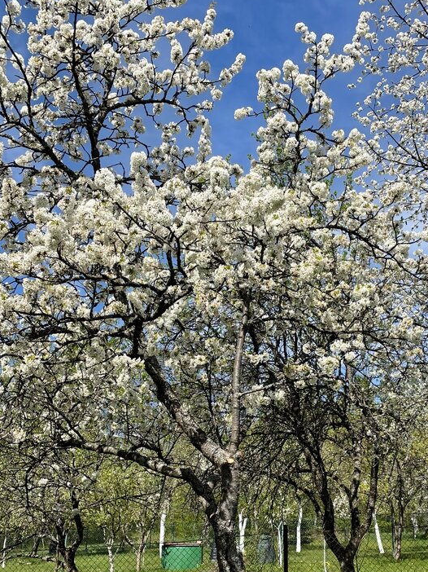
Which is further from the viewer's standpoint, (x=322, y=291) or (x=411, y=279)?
(x=411, y=279)

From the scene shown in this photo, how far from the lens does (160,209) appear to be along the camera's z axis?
5843mm

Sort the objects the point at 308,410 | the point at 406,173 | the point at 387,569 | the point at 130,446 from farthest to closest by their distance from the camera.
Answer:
the point at 387,569 → the point at 406,173 → the point at 308,410 → the point at 130,446

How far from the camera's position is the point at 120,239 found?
559 centimetres

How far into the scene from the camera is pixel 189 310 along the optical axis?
7.31 meters

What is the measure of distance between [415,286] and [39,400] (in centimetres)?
700

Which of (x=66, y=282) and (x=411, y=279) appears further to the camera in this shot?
(x=411, y=279)

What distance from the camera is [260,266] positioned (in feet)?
19.4

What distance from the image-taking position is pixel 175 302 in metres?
6.30

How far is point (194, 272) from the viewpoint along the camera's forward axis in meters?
5.87

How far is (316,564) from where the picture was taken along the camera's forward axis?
74.2ft

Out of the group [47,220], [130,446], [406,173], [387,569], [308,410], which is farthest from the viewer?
[387,569]

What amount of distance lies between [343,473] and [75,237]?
45.5 ft

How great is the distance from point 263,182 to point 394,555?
23.8 m

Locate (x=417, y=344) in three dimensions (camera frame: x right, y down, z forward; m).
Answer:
(3.29, 0.94, 8.97)

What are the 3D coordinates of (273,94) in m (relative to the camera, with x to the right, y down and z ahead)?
(0.69, -2.13, 6.79)

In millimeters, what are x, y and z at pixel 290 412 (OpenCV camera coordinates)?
(1175, 1956, 8563)

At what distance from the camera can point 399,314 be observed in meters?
9.50

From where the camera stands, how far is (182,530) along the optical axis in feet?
131

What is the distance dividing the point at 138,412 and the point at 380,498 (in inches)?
588

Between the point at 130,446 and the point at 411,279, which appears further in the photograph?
the point at 411,279

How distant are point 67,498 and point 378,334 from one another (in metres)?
6.93

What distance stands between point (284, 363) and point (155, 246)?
267 cm
